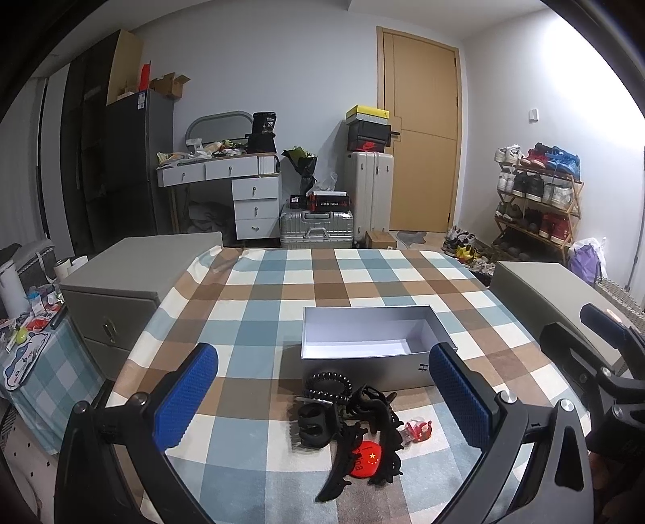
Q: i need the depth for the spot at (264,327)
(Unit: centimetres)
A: It's 38.5 cm away.
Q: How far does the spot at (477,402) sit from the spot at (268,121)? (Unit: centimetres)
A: roughly 184.8 cm
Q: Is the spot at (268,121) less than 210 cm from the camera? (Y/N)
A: Y.
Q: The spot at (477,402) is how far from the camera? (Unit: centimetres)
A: Estimated at 6.3 cm.
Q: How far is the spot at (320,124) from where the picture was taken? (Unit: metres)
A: I'd estimate 1.856 m.
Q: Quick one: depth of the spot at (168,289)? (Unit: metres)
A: Somewhere near 0.414 m.
